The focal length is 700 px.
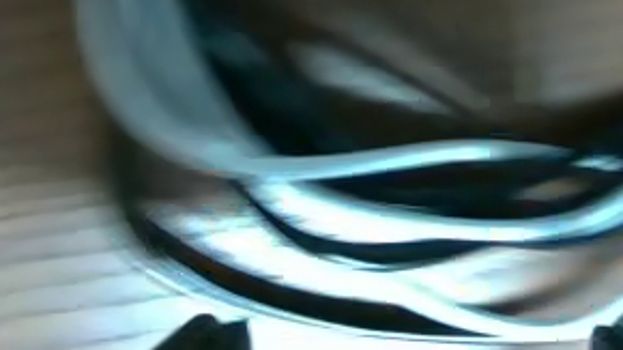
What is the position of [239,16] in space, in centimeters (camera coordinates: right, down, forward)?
(-1.0, -2.3, 10.4)

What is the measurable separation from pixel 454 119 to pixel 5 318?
80 millimetres

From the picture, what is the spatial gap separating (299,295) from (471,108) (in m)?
0.045

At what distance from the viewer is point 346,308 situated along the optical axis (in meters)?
0.130

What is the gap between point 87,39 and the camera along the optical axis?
0.342 ft

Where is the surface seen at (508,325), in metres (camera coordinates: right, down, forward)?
(0.038, 0.029, 0.134)

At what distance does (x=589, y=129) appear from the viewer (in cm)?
11.6

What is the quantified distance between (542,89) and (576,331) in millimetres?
54

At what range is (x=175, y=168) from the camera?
115 mm

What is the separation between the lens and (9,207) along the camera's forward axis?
11.6 centimetres

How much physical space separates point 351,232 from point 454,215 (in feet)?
0.059

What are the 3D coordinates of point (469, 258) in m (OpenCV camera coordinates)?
(0.029, 0.015, 0.126)

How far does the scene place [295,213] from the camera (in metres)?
0.120

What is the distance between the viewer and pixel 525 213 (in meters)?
0.122

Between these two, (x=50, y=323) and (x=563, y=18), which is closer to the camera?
(x=563, y=18)

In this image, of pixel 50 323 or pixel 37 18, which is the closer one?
pixel 37 18

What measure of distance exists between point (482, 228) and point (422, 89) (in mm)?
29

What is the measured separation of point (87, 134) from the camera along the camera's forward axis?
0.111 m

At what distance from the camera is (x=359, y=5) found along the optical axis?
104mm
